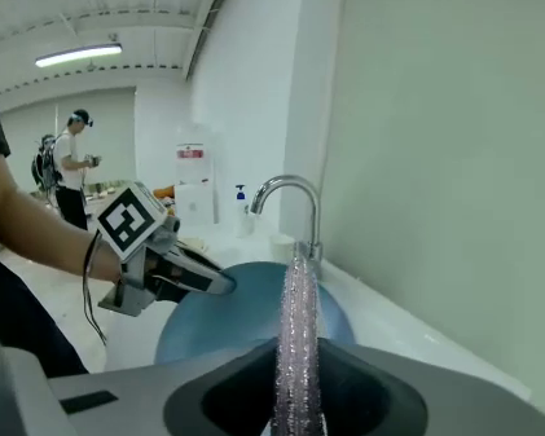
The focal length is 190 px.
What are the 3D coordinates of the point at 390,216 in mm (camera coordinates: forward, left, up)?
(464, -314, 9)

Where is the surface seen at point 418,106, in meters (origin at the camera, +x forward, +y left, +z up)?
(0.364, -0.338, 0.282)

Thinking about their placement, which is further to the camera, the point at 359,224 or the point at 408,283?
the point at 359,224

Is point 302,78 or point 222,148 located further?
point 222,148

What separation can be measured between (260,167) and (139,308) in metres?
0.659

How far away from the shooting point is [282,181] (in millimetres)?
379

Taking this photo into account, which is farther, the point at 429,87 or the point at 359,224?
the point at 359,224

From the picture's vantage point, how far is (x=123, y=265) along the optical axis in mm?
195

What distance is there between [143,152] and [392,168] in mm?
4263

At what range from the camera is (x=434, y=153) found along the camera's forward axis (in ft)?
1.138

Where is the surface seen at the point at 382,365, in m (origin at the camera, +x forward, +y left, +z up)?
(0.055, -0.042, -0.058)

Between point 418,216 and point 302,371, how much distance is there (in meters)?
0.472

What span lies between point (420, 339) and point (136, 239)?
1.562 ft

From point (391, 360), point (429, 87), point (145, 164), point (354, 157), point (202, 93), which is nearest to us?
point (391, 360)

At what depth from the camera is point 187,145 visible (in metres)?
1.373

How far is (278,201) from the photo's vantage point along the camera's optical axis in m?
0.678

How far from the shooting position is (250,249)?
680mm

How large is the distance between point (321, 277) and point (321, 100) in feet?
1.917

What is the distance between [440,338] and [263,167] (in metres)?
0.754

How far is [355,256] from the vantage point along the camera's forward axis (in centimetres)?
58.0

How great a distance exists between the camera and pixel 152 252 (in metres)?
0.214

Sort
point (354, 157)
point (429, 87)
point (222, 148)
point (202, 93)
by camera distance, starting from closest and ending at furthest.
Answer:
point (429, 87) → point (354, 157) → point (222, 148) → point (202, 93)

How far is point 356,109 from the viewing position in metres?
0.529
